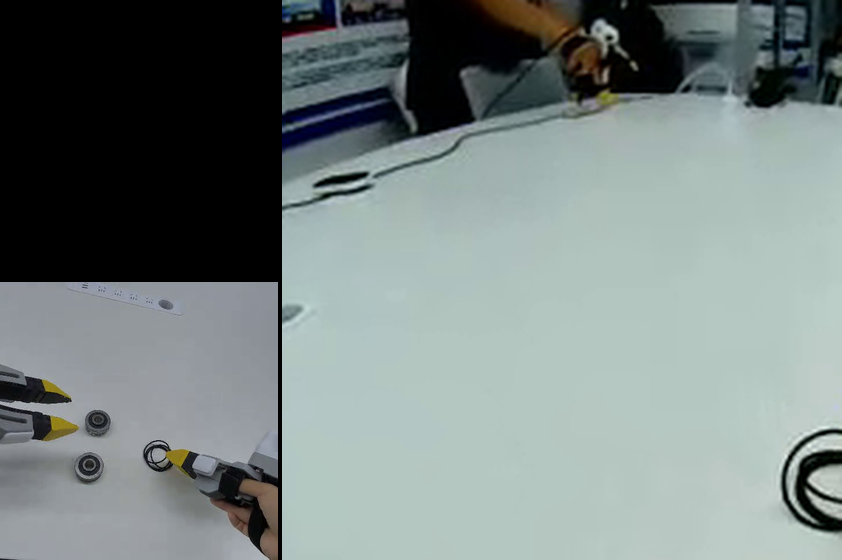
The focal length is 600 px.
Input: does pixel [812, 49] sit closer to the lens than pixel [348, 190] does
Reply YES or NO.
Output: NO
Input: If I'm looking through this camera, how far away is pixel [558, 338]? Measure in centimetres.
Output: 38 centimeters
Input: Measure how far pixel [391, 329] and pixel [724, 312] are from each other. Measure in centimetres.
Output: 24 centimeters
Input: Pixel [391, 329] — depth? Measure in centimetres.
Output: 42 centimeters
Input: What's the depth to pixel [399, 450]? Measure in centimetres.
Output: 29 centimeters
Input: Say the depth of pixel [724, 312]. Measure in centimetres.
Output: 40 centimeters
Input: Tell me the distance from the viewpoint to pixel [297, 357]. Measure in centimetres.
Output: 40 centimeters
